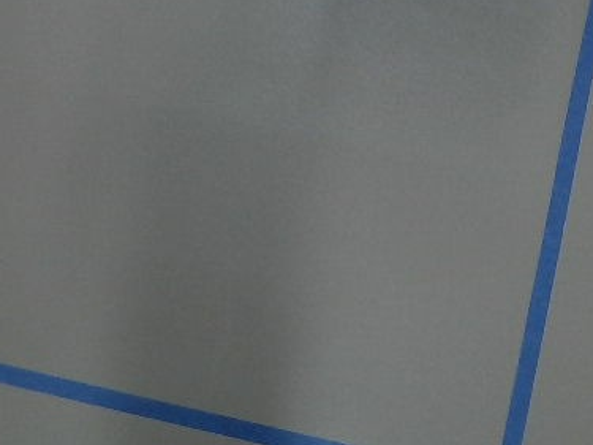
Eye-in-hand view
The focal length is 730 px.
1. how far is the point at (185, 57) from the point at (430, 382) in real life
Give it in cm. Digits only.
21.7
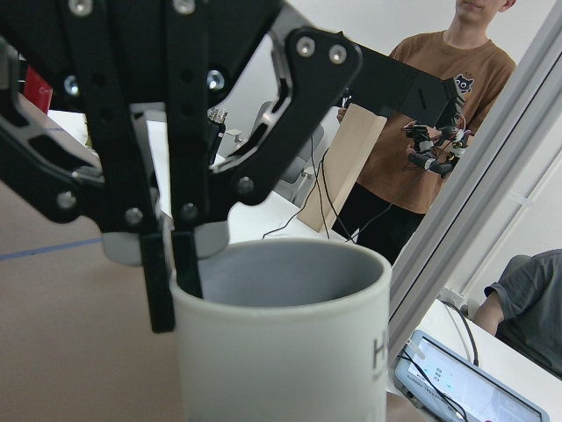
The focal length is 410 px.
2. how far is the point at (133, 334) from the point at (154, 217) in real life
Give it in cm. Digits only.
39.1
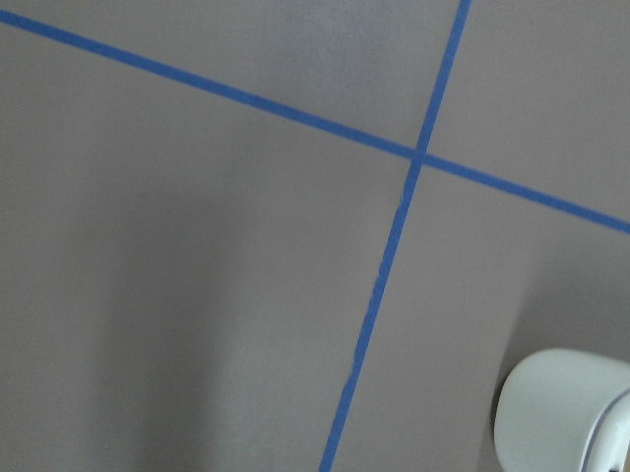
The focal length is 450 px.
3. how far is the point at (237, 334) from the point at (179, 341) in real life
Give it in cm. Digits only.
4.8
